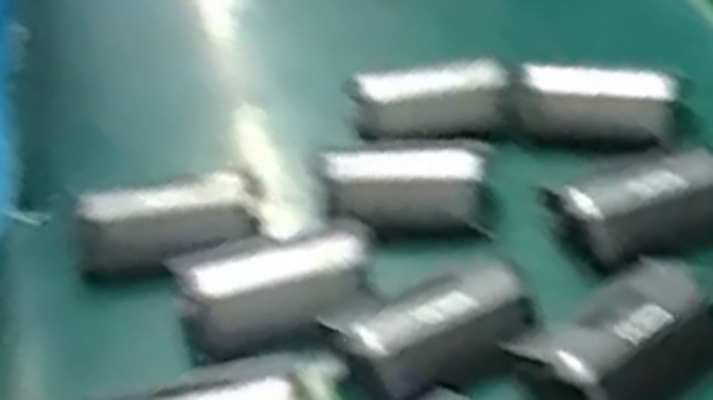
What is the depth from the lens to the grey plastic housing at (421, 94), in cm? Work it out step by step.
Edges: (352, 100), (510, 95)
Physical size across the line of sight ≈ 7.1 cm
Size in pixels = √((510 - 352)² + (100 - 95)²) = 158 px
Focal length ≈ 1400 px
Distance from the camera = focal length · physical size / size in pixels = 1400 · 7.1 / 158 = 62.9 cm
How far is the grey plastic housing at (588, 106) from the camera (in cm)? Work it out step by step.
Edges: (513, 101), (683, 109)
Physical size across the line of sight ≈ 7.5 cm
Size in pixels = √((683 - 513)² + (109 - 101)²) = 170 px
Distance from the camera = focal length · physical size / size in pixels = 1400 · 7.5 / 170 = 61.8 cm
